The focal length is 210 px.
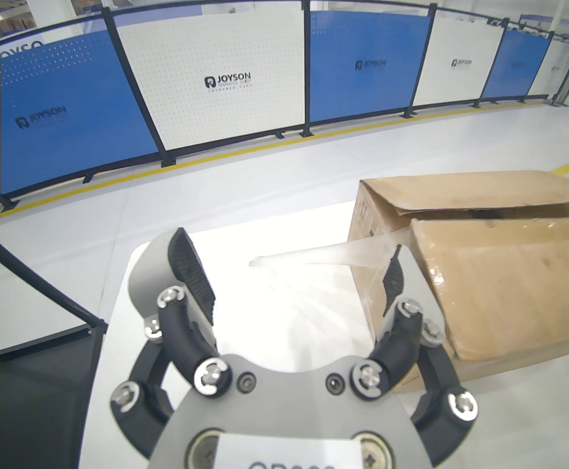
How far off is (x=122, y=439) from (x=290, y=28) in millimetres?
2482

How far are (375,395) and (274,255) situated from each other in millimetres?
371

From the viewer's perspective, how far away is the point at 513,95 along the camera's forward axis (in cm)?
299.8

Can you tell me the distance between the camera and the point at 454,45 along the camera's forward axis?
2249 millimetres

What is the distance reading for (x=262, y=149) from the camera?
2181mm

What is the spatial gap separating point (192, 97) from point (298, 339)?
2.179 m

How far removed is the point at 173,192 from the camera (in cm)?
171.0

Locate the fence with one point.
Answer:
[365, 66]

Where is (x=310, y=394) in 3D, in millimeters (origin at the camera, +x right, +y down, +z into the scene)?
(5, 43, 56)

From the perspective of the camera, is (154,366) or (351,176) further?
(351,176)

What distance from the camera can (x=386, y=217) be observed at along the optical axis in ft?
0.814

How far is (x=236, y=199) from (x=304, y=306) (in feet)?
4.525

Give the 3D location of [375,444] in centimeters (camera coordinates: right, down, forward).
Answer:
(2.1, 5.1, 4.8)

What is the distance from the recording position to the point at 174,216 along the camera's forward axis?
149.2 cm

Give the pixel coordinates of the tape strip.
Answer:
[320,254]

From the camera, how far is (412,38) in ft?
6.784

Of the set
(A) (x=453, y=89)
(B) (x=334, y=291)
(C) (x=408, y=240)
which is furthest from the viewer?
(A) (x=453, y=89)

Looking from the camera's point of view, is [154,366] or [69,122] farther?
[69,122]

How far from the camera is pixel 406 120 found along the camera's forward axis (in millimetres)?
2629
